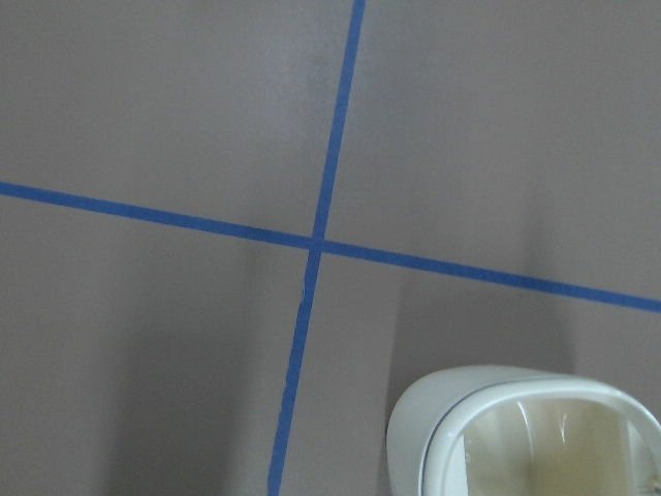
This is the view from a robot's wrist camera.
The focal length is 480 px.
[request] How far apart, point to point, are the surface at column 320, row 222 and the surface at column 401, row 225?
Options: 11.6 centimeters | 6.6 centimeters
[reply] 6.6 centimeters
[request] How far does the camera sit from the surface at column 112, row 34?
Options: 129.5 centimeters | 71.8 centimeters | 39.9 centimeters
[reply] 39.9 centimeters
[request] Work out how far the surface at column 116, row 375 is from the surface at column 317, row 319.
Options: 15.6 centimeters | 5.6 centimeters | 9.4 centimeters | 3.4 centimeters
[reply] 15.6 centimeters
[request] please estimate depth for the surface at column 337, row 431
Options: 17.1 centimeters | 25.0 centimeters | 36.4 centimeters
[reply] 36.4 centimeters
